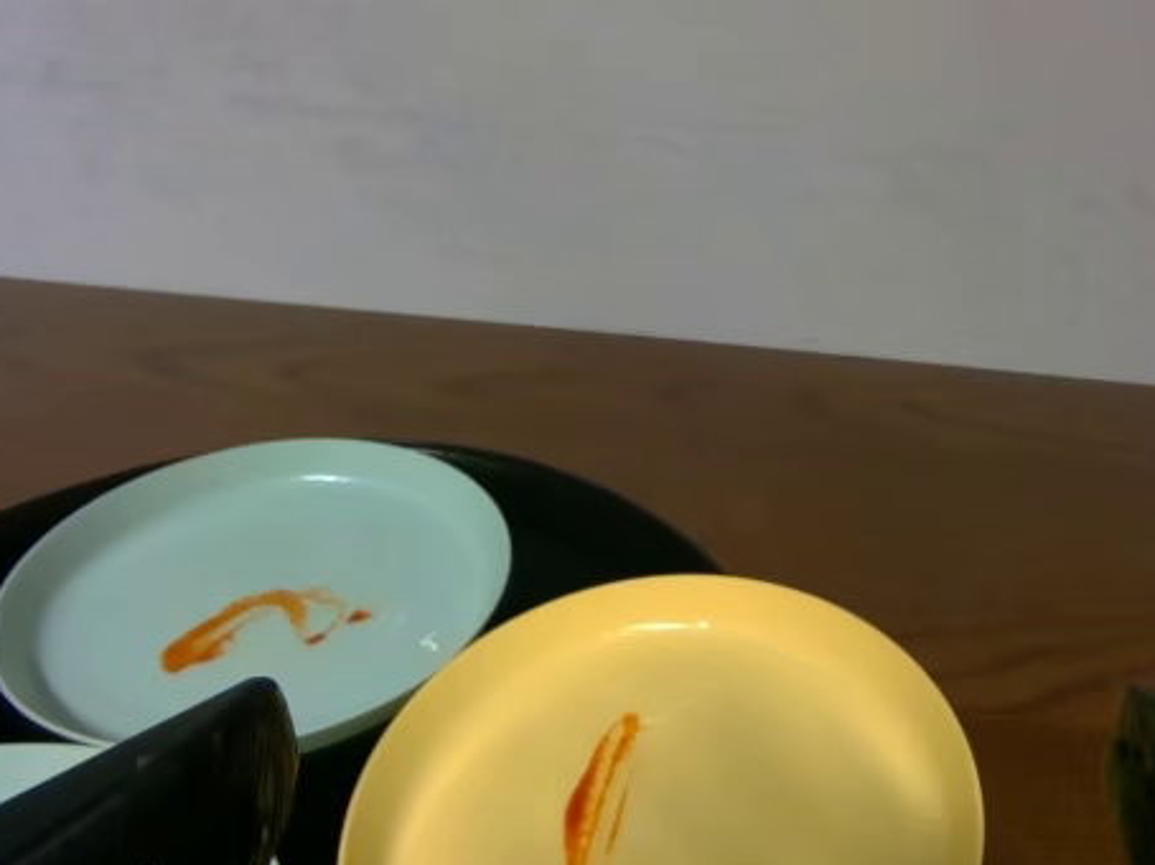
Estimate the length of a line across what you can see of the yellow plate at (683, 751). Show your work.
True size ≈ 18.2 cm
Opposite edges: (380, 745), (965, 745)
Size in the image = 965 - 380 = 585 px
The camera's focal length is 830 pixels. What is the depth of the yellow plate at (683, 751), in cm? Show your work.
Depth = focal length * true size / size in the image = 830 * 18.2 / 585 = 25.8 cm
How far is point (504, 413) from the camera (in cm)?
49.2
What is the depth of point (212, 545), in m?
0.351
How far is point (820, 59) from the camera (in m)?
0.523
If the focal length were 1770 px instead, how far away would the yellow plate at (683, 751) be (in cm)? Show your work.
Depth = focal length * true size / size in the image = 1770 * 18.2 / 585 = 55.1 cm
